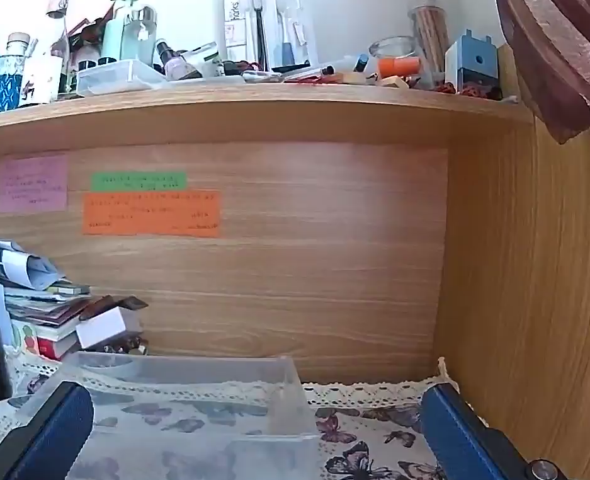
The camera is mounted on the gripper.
Of the spot at pixel (144, 258) and the spot at pixel (514, 462), the more remote from the camera is the spot at pixel (144, 258).
Of the spot at pixel (18, 318) and the spot at pixel (182, 325), the more remote from the camera is the spot at pixel (182, 325).
Of the spot at pixel (547, 250) and the spot at pixel (335, 120), the more remote from the camera is the spot at pixel (335, 120).
The spot at pixel (144, 258) and the spot at pixel (18, 318) are 7.8 inches apart.
